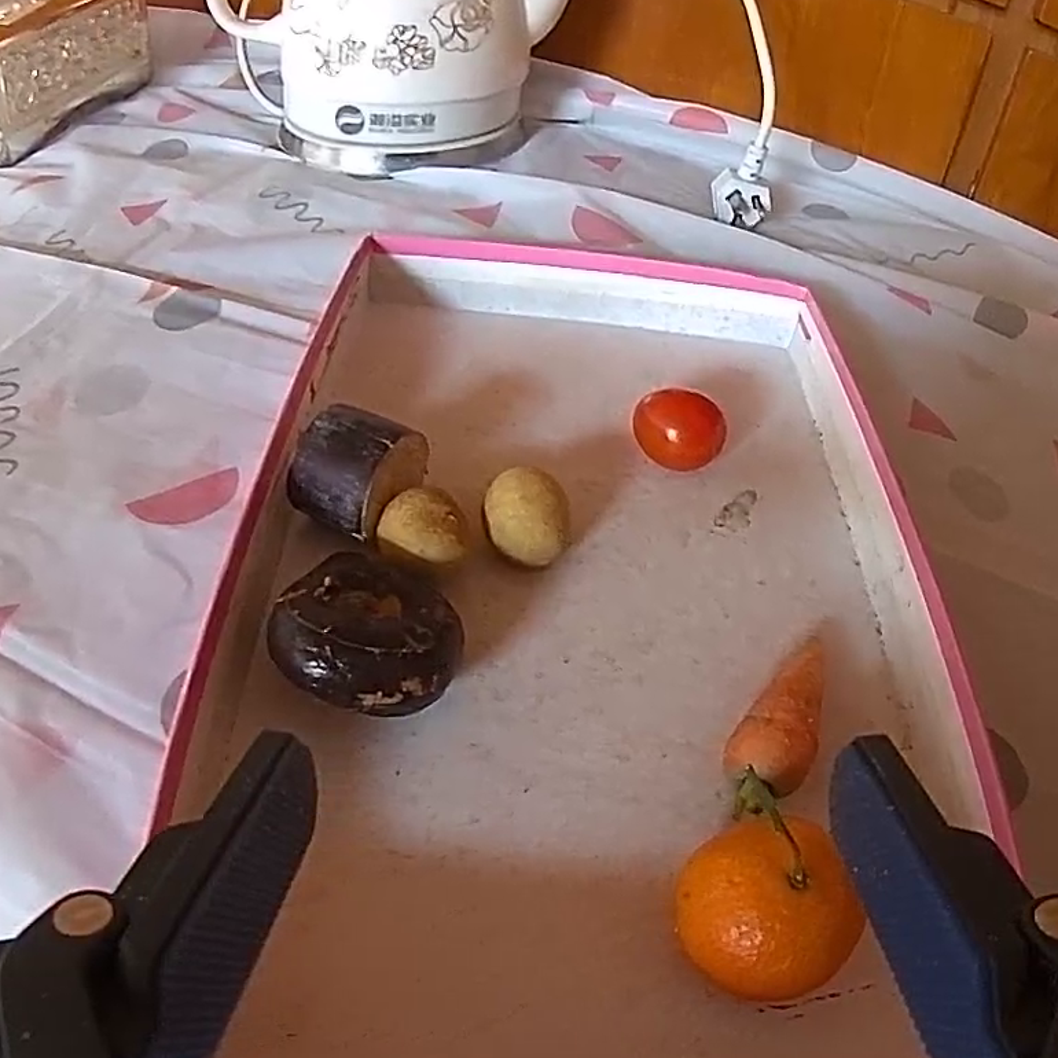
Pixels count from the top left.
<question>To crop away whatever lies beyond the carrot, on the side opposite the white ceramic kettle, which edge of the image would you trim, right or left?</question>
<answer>right</answer>
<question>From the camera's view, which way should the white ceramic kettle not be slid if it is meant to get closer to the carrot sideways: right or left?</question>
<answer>left</answer>
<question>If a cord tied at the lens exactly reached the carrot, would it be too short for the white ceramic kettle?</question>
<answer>yes</answer>
